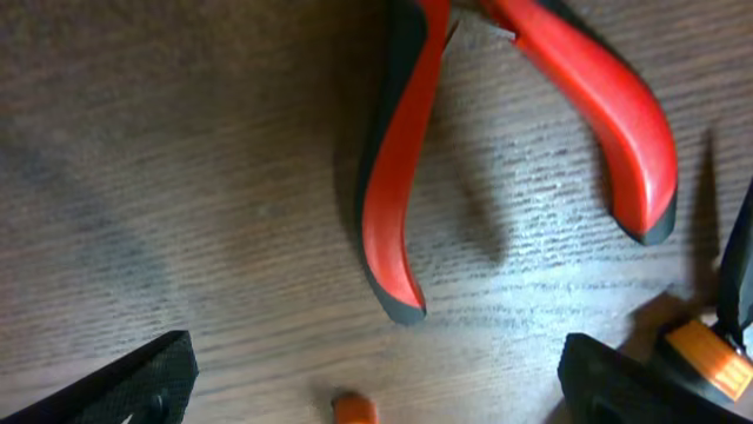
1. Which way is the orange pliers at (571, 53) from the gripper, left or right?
Right
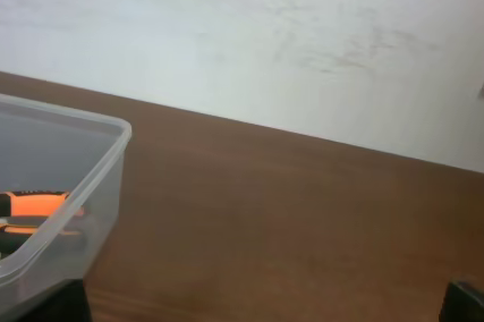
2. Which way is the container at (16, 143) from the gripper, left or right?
Left
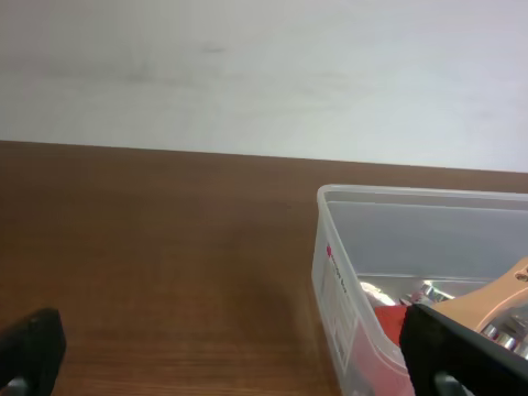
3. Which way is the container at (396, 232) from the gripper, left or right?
Right
